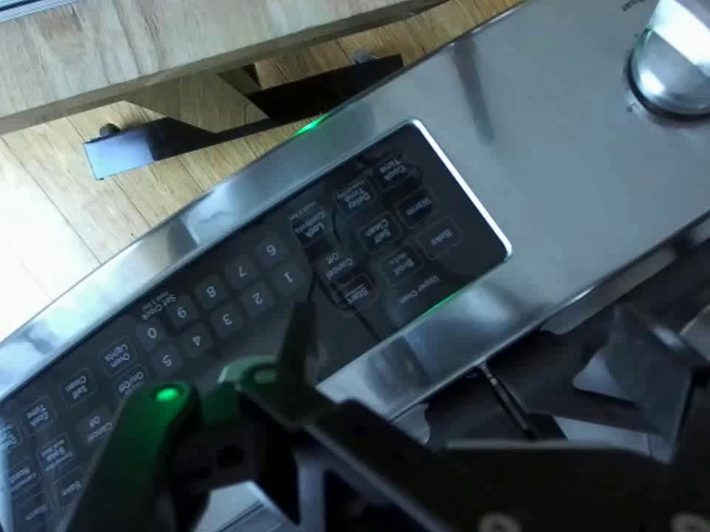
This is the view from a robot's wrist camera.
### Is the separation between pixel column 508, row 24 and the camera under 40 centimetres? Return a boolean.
True

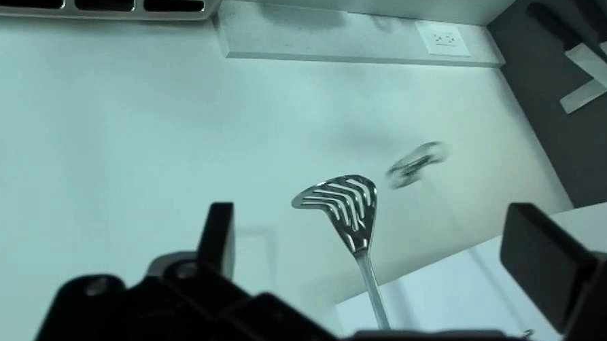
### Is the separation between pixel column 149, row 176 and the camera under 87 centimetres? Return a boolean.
True

